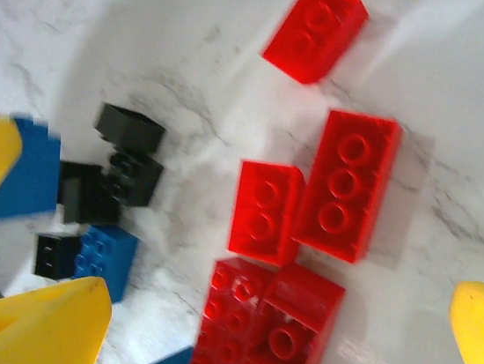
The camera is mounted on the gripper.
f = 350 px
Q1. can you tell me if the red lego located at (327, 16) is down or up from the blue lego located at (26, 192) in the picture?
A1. Up

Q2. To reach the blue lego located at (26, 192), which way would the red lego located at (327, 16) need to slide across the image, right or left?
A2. Left

